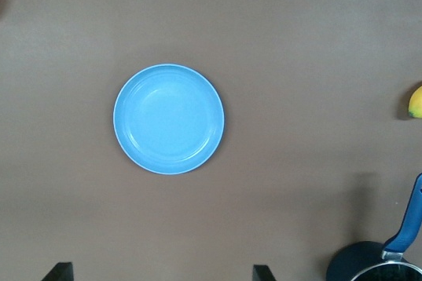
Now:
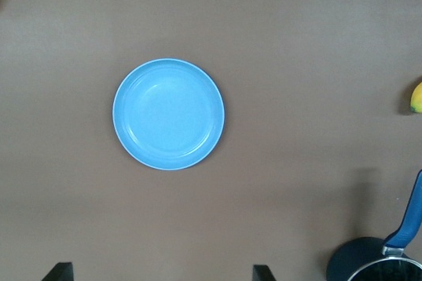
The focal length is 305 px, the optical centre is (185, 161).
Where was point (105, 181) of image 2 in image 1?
[106, 185]
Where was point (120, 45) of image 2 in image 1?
[121, 50]
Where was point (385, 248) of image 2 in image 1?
[384, 252]
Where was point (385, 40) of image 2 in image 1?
[383, 46]
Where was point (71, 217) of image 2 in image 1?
[72, 221]
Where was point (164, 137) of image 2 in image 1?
[164, 142]
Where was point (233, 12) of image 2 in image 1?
[233, 18]
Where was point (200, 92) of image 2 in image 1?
[200, 97]
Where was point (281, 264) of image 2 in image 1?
[281, 268]
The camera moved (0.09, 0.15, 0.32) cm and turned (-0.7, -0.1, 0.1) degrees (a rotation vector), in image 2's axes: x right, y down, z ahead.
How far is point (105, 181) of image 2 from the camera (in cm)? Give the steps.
In image 1: (106, 185)
Lens distortion: small
Without the rotation = (106, 185) rotated by (0.7, 0.1, -0.1) degrees = (107, 181)
Shift in x = 107 - 105 = 2 px, too small to triangulate
Depth: about 60.3 cm
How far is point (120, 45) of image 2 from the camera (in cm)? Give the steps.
In image 1: (121, 50)
Lens distortion: small
Without the rotation = (121, 50) rotated by (0.7, 0.1, -0.1) degrees = (121, 46)
Shift in x = 121 - 120 = 1 px, too small to triangulate
Depth: about 53.5 cm
